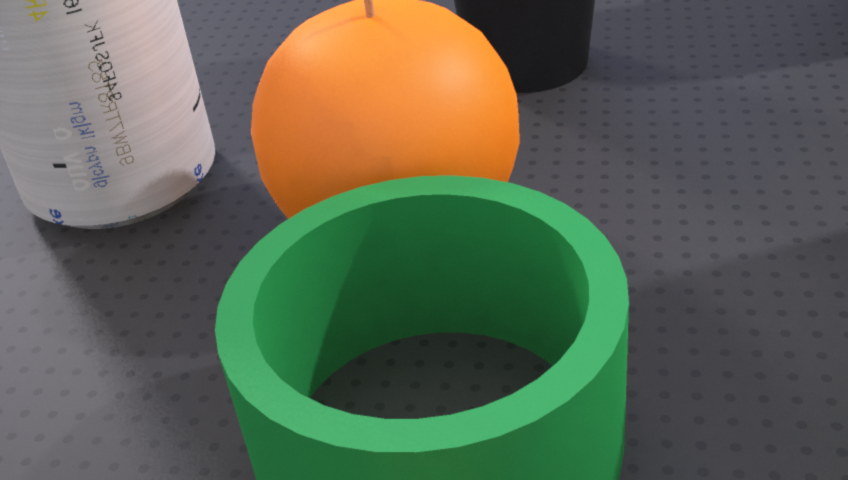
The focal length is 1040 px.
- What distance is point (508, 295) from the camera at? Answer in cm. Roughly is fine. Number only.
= 28
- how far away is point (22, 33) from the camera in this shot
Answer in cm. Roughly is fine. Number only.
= 30
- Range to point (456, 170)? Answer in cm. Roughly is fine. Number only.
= 28
